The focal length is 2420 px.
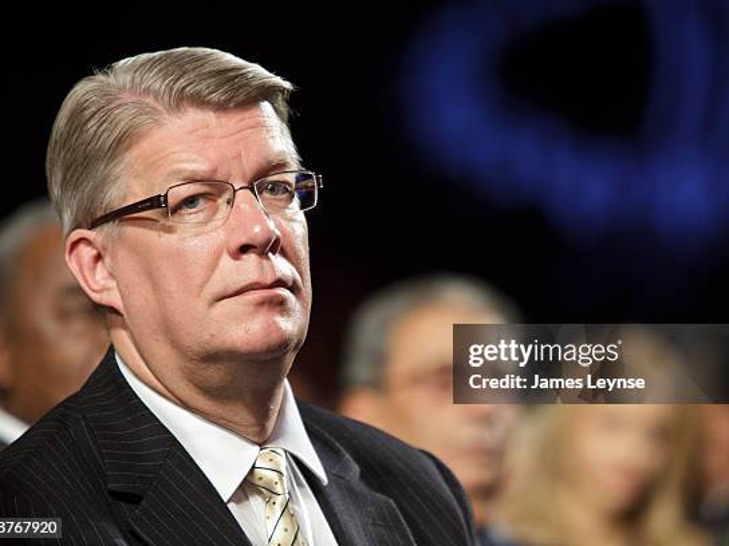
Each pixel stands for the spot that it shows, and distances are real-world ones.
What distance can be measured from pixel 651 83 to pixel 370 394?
1.08 meters

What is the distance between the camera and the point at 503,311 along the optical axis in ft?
20.3

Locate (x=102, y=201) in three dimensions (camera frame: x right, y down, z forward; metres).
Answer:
(-0.41, -0.11, 3.82)

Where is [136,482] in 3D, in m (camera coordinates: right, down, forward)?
(-0.33, 0.31, 3.54)

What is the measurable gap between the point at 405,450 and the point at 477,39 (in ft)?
6.89

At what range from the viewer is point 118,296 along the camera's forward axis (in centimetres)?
387

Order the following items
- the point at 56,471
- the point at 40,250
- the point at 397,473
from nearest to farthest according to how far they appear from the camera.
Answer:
the point at 56,471 < the point at 397,473 < the point at 40,250

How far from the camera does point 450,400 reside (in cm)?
619

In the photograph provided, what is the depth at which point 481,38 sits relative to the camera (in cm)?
624

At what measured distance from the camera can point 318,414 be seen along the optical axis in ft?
14.4

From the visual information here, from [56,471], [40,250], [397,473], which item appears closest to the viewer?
[56,471]

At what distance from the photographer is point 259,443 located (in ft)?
12.5

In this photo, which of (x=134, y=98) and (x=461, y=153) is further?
(x=461, y=153)

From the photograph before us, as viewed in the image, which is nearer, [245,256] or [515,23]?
[245,256]

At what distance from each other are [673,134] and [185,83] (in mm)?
2714

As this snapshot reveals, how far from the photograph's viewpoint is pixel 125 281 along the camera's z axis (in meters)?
3.84

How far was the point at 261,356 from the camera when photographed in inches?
144

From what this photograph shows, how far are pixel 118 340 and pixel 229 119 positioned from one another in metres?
0.41

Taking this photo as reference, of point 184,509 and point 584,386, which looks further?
point 584,386

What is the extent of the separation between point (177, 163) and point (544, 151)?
8.46 ft

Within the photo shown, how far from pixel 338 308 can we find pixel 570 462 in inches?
29.2

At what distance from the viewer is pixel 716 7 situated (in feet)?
20.5

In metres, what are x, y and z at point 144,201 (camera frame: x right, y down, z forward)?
(-0.34, -0.11, 3.73)
